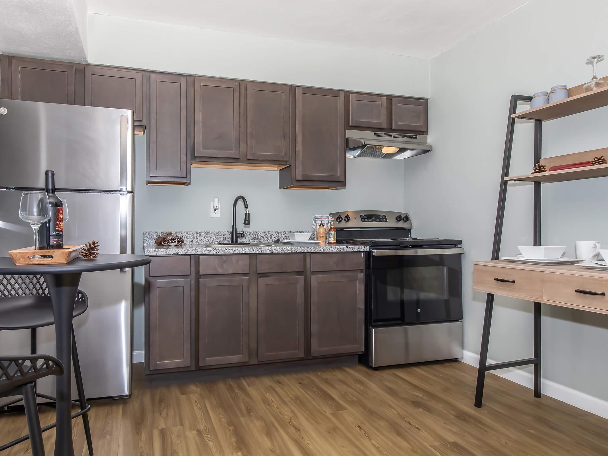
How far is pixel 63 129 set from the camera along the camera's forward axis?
2.43 meters

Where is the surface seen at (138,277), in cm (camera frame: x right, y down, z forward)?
(-125, 38, 330)

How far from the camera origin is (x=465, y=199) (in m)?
3.29

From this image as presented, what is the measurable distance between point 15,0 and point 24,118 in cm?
58

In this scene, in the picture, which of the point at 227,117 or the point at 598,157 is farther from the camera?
the point at 227,117

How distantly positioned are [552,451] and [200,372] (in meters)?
2.03

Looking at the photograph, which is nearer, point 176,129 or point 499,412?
point 499,412

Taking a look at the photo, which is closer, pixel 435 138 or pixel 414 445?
pixel 414 445

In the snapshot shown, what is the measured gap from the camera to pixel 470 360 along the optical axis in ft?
10.6

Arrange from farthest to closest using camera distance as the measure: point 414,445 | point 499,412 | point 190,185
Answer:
point 190,185, point 499,412, point 414,445

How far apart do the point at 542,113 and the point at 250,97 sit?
1927 millimetres

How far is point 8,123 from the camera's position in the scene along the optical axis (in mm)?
2354

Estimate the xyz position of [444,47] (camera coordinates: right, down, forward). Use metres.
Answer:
(1.15, -1.47, 3.53)

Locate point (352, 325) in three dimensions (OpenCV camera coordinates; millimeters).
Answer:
(351, 702, 3132)

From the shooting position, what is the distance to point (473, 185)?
320cm

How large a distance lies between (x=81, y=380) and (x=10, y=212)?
109 cm

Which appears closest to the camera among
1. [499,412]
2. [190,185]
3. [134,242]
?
[499,412]

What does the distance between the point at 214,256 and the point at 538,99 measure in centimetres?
213

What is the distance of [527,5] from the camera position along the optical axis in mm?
2766

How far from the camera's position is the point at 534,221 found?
2558mm

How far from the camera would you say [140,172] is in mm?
3320

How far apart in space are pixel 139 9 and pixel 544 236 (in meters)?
2.98

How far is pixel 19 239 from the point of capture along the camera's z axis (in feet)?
7.74
